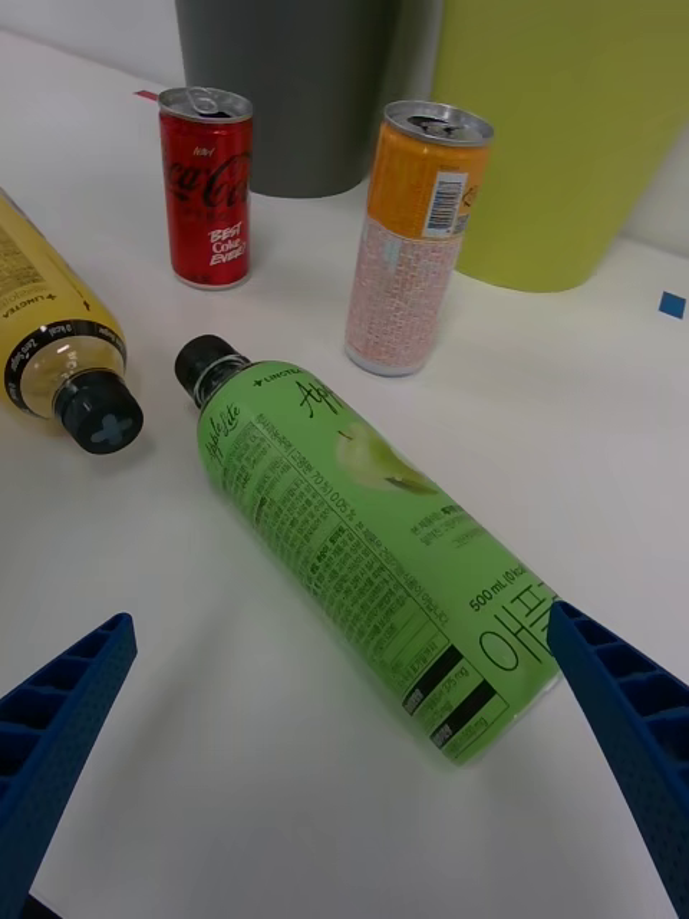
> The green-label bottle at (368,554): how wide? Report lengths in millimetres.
About 59 mm
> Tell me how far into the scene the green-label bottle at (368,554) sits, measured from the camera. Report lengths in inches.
About 7 in
